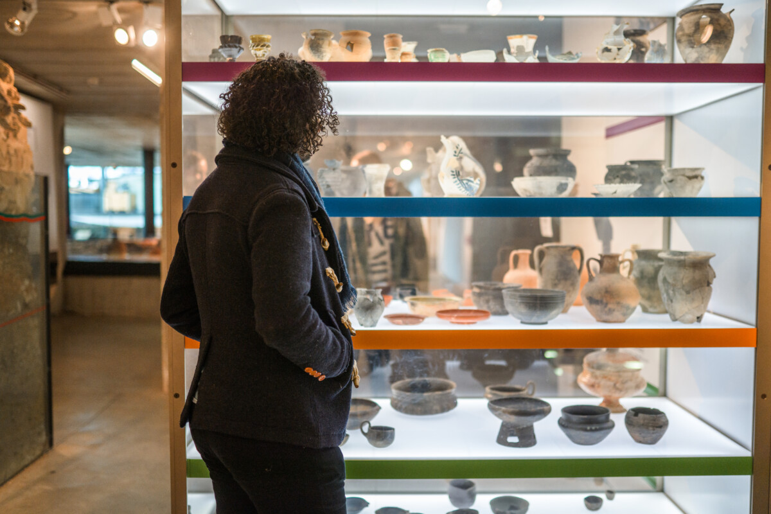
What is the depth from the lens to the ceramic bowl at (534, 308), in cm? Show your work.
Edge pixels: (504, 303), (564, 306)
Real size across the line of sight ≈ 22.3 cm
Size in pixels = √((564 − 504)² + (306 − 303)²) = 60 px
Focal length ≈ 550 px
Depth = focal length × real size / size in pixels = 550 × 22.3 / 60 = 204.4 cm
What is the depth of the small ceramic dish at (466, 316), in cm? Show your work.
Edge pixels: (436, 314), (490, 316)
Real size across the line of sight ≈ 20.7 cm
Size in pixels = √((490 − 436)² + (316 − 314)²) = 54 px
Depth = focal length × real size / size in pixels = 550 × 20.7 / 54 = 210.8 cm
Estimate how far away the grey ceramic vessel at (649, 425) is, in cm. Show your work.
Edge pixels: (624, 423), (668, 423)
Real size across the line of sight ≈ 16.3 cm
Size in pixels = 668 − 624 = 44 px
Depth = focal length × real size / size in pixels = 550 × 16.3 / 44 = 203.8 cm
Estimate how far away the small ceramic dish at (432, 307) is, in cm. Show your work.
Edge pixels: (407, 303), (461, 303)
Real size across the line of sight ≈ 22.2 cm
Size in pixels = 461 − 407 = 54 px
Depth = focal length × real size / size in pixels = 550 × 22.2 / 54 = 226.1 cm
